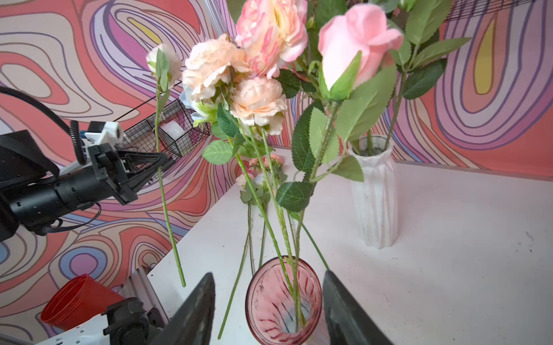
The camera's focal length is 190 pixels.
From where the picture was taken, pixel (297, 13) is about 0.165 m away.
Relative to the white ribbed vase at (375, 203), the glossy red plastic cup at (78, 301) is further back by 0.108 m.
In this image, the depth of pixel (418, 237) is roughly 0.424 m.
